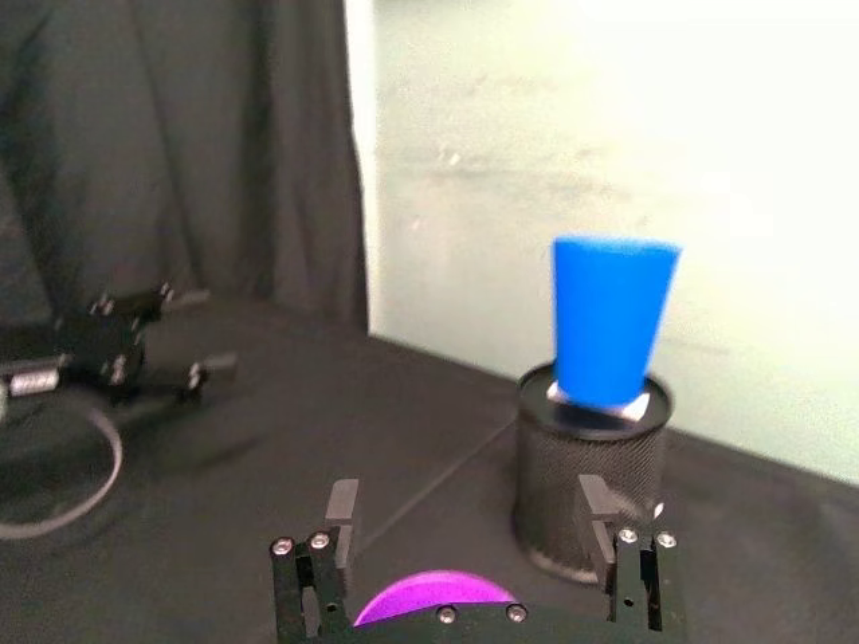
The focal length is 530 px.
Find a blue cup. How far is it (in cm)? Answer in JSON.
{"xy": [612, 282], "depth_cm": 24.6}
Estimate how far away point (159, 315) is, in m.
0.391
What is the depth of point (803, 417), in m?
0.637
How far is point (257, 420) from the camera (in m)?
0.467
